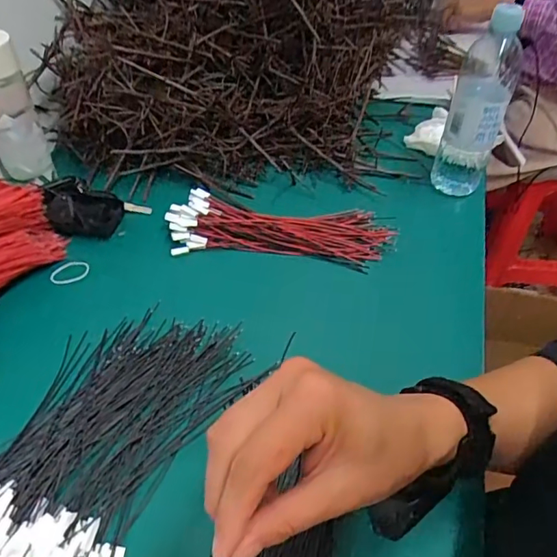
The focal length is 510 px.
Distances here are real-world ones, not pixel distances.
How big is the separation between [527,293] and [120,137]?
92.1cm

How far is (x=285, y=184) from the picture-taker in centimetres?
68.7

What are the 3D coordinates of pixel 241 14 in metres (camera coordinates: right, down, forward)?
(-0.048, -0.344, 0.685)

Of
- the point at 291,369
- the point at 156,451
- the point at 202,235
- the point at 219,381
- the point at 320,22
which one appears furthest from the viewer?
the point at 320,22

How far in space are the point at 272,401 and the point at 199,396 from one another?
23.1 cm

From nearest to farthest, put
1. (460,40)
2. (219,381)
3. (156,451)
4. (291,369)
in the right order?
(291,369), (156,451), (219,381), (460,40)

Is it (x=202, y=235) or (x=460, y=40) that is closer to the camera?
(x=202, y=235)

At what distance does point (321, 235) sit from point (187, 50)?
0.285 meters

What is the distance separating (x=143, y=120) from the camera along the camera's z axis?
2.098ft

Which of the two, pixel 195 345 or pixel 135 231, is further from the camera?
pixel 135 231

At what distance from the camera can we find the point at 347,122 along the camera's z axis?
74.4 centimetres

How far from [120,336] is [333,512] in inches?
12.86

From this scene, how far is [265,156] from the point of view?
690 mm

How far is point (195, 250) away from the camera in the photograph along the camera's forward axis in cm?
59.5

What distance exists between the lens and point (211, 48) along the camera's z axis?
670mm

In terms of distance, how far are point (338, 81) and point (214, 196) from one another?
279 millimetres

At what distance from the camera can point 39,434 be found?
417mm

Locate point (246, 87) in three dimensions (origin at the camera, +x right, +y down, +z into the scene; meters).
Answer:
(-0.042, -0.256, 0.703)

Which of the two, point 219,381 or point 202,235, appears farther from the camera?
point 202,235

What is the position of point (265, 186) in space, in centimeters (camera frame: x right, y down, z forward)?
(-1.7, -12.2, 68.7)

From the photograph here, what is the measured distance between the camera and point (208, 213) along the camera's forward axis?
1.988 feet

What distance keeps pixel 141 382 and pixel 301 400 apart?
0.269 meters

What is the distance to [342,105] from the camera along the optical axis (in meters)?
0.723
